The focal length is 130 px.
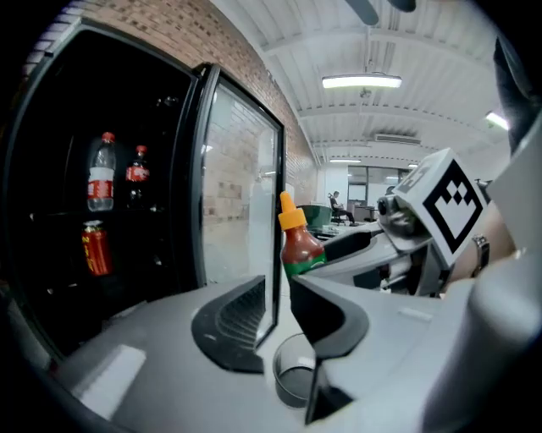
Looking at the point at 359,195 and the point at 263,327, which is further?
the point at 359,195

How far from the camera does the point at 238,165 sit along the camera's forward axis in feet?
1.09

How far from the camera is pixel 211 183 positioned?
26.5 cm

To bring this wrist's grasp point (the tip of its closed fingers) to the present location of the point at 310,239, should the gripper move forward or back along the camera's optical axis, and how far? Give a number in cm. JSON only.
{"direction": "forward", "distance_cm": 3.4}

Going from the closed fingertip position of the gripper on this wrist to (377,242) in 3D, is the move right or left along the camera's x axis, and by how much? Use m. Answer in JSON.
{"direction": "right", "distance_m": 0.096}

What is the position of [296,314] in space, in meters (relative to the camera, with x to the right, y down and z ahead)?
(0.021, 0.090, 0.097)

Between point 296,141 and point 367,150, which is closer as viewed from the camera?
point 296,141

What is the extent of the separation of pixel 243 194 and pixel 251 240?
15.3 centimetres

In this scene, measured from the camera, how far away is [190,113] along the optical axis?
204 millimetres

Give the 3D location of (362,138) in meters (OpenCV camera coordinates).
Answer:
(2.572, -2.212, 2.915)

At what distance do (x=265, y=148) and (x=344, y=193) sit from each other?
489.6 centimetres

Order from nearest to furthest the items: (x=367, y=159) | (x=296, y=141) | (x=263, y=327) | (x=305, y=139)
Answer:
(x=263, y=327), (x=296, y=141), (x=305, y=139), (x=367, y=159)

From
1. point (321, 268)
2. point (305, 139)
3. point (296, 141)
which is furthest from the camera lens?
point (305, 139)

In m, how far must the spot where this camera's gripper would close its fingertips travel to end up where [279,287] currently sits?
0.52

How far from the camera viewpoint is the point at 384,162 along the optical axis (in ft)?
12.34

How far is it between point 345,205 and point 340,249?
5.05m

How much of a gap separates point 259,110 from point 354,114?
2.90 meters

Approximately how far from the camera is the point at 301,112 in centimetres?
233.5

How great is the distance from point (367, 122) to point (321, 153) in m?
2.00

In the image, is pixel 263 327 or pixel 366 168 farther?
pixel 366 168

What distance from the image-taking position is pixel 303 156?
273.6 centimetres

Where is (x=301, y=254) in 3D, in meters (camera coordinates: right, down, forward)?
(0.030, 0.044, 0.133)

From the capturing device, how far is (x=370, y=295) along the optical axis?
5.8 centimetres

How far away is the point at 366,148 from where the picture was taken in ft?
10.82

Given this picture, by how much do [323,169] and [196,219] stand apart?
5221 mm

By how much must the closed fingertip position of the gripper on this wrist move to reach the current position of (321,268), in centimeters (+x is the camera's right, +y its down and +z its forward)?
(3.9, -0.1, 0.6)

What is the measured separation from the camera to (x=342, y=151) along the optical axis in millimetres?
3879
